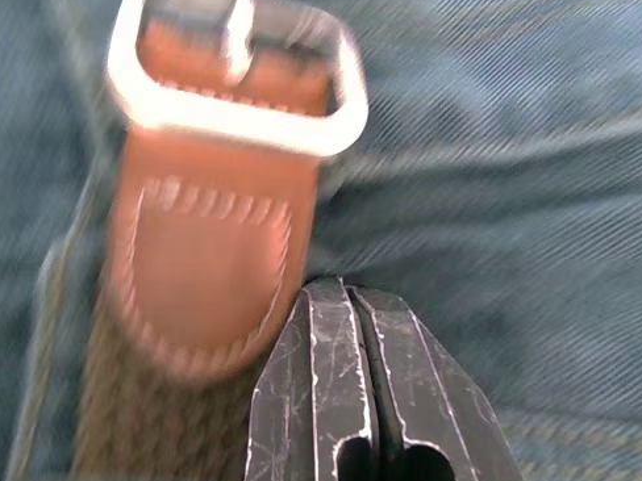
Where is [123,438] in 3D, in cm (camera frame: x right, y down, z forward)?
(-3.2, 3.2, 8.2)

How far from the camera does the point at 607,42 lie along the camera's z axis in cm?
11.5

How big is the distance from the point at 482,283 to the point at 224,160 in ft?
0.18

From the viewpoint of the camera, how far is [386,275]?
103 mm

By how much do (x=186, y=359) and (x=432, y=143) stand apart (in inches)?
2.45

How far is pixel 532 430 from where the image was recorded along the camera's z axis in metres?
0.09

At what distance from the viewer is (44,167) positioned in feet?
0.34

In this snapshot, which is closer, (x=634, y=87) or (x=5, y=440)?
(x=5, y=440)

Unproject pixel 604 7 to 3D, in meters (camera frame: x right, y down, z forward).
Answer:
(0.065, -0.054, 0.118)

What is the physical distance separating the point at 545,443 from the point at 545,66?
0.256 ft

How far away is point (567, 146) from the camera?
0.342 ft

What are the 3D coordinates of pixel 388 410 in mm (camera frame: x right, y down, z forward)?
(8, 20, 62)

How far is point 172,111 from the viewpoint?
8.9 centimetres

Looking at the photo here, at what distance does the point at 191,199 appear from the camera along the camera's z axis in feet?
0.30

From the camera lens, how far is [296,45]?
10.5cm

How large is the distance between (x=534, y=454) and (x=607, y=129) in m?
0.07

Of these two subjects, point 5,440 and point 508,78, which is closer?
point 5,440

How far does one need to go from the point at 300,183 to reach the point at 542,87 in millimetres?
59

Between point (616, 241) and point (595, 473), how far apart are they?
43mm

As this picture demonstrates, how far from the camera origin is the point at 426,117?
0.352ft
